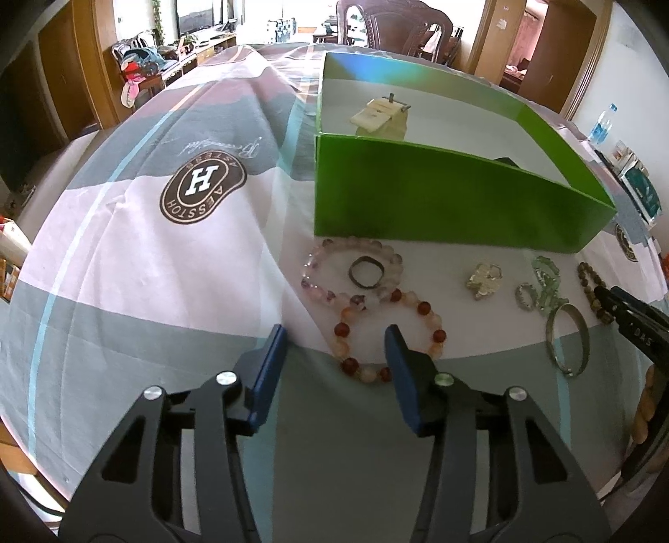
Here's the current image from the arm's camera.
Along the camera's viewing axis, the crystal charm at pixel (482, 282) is six inches out.
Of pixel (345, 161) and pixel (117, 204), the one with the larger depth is pixel (117, 204).
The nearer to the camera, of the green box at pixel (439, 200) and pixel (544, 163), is the green box at pixel (439, 200).
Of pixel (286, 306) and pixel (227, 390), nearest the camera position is pixel (227, 390).
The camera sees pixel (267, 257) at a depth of six inches.
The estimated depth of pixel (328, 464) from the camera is four inches.
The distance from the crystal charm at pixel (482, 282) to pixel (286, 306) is five inches.
